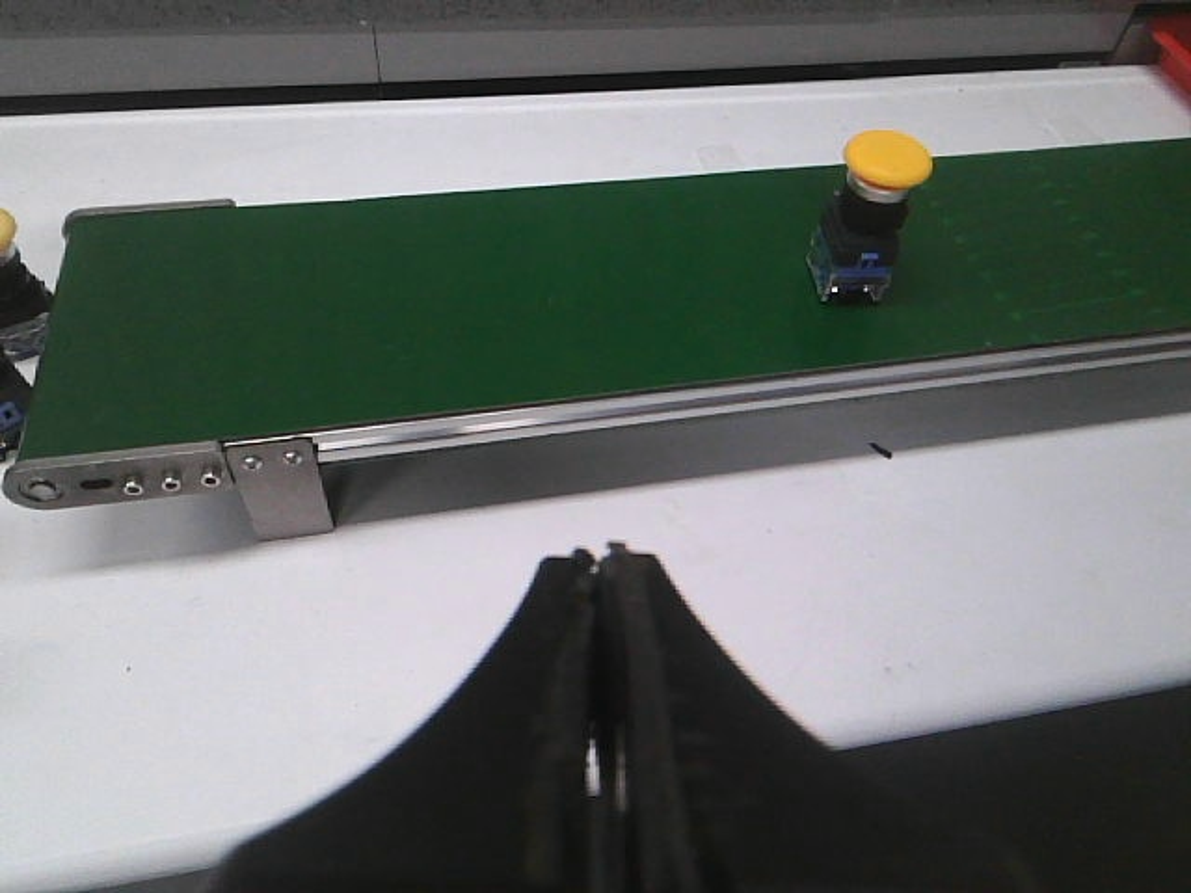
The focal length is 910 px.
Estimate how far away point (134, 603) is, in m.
0.391
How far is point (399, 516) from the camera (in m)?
0.429
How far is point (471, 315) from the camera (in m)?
0.419
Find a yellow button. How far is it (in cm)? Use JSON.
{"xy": [886, 159], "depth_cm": 39.6}
